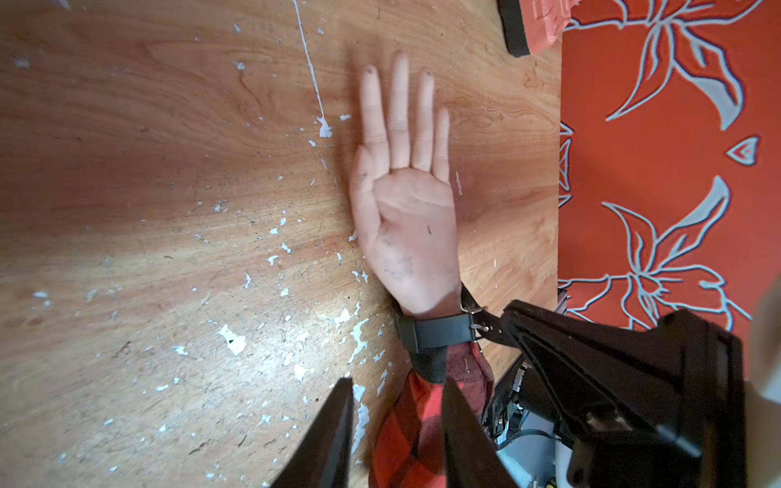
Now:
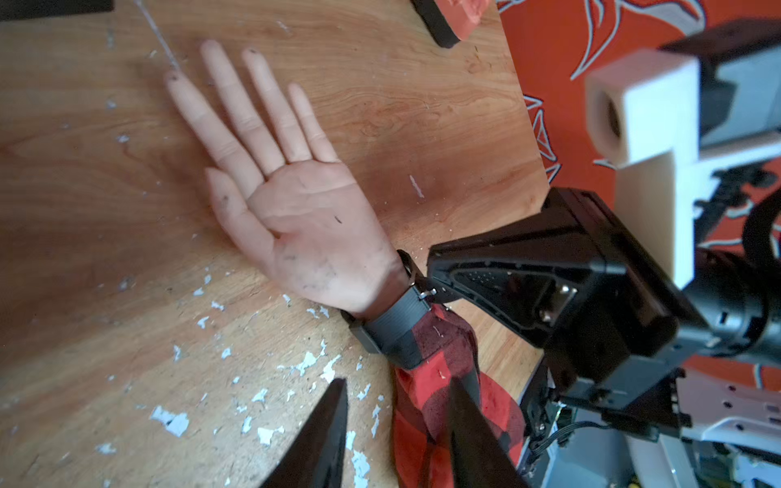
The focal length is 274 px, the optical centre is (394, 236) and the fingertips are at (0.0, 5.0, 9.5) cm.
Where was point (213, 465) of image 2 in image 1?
[257, 386]
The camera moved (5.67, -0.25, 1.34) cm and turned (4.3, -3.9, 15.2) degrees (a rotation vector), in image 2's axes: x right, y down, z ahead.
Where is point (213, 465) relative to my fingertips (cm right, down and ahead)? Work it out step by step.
Match in image 1: (257, 386)
Lens distortion: small
Corrected for the turn = (257, 386) rotated by (-4.3, 3.9, -15.2) degrees = (320, 439)
Disparity in x = 320 - 213 = 107 px
Pixels from centre = 320 - 394 = -74 px
Depth = (focal length × move right - pixels from centre × move ahead) / disparity = (274 × 5.67 - (-74) × 1.34) / 107 = (1553.58 - (-99.16)) / 107 = 1652.74 / 107 = 15.4 cm
Right of the camera ≈ -10.2 cm
Down from the camera ≈ 12.1 cm
From the fingertips = (right, down, depth) - fingertips = (-10.2, 12.1, 15.4) - (0.0, 5.0, 9.5) = (-10.2, 7.1, 5.9) cm
Between the fingers? no
